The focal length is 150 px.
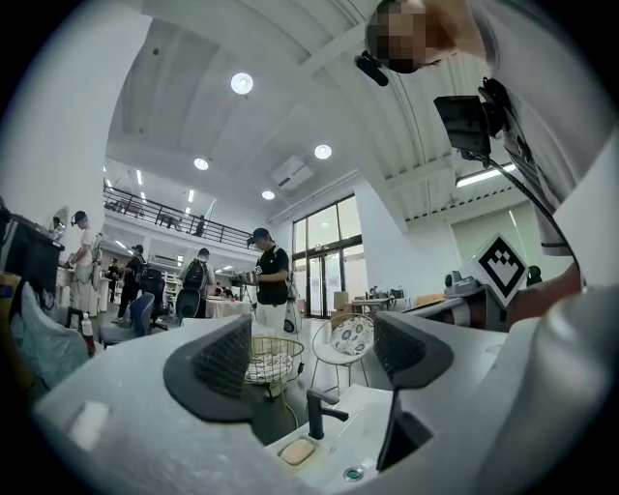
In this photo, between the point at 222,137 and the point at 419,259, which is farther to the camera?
the point at 222,137

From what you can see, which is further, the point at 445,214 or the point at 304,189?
the point at 304,189

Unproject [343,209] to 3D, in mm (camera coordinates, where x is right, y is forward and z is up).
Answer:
(1242, 5387, 1301)

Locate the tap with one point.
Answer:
[319,415]

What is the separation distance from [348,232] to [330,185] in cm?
185.7

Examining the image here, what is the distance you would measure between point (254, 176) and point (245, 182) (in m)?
0.595

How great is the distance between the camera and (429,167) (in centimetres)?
163.6

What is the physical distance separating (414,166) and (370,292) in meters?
2.808

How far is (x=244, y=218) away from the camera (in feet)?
21.901

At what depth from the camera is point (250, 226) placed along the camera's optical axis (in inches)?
265.79

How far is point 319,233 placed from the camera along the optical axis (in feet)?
19.489

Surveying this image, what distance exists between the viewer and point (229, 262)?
6.144 meters

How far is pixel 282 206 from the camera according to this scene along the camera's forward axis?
7179 millimetres

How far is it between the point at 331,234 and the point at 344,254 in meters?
1.025

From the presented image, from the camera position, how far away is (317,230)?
6046 mm

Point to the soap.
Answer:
(297, 451)

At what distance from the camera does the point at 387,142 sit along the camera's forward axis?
1488 millimetres

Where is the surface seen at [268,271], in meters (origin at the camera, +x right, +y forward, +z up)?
(-0.435, 1.431, -0.283)

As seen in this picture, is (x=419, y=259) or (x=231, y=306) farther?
(x=419, y=259)
